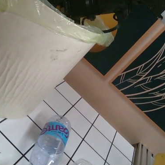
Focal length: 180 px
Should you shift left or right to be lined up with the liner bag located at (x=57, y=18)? left
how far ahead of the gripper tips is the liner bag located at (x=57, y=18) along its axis 8.5 in
